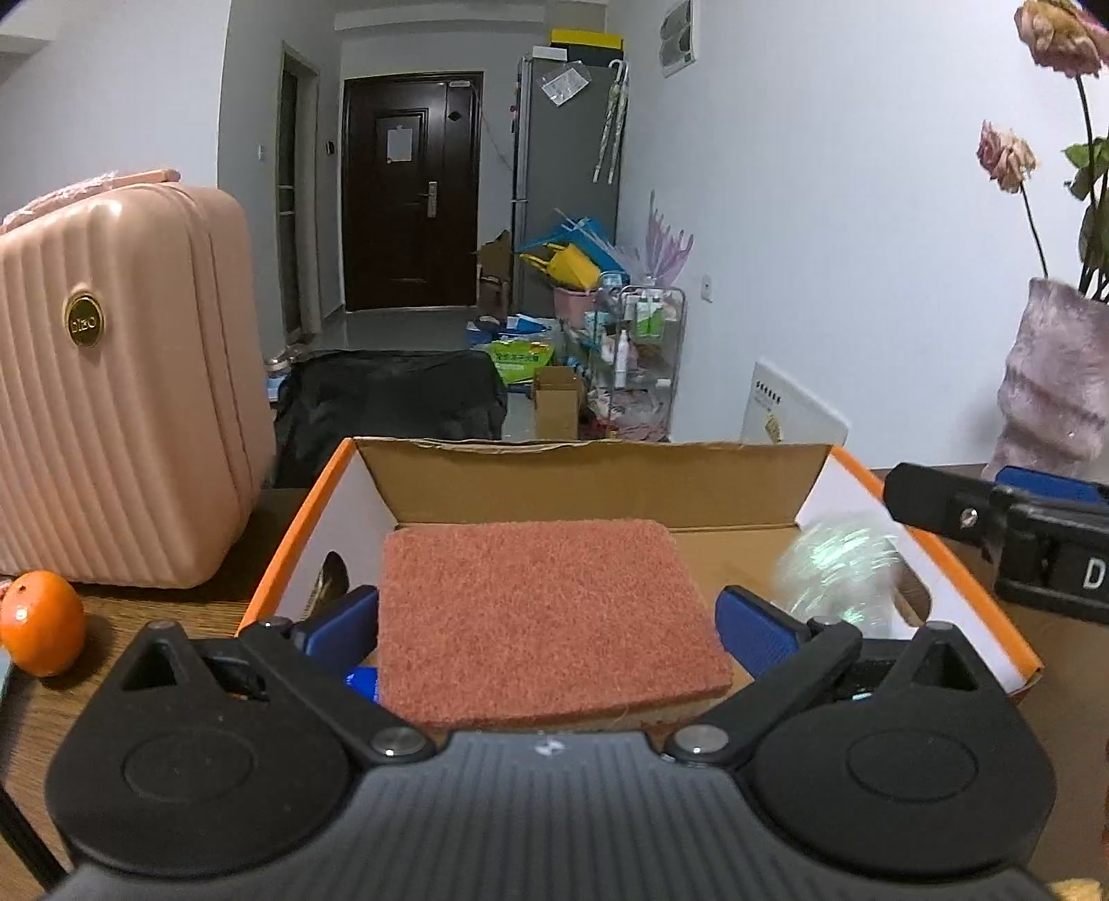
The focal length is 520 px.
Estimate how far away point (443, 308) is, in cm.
433.7
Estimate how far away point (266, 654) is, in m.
0.08
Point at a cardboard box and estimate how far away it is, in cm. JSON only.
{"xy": [556, 382], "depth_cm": 212.5}
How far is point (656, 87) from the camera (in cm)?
179.6
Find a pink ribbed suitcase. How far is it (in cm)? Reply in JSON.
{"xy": [136, 427], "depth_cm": 19.1}
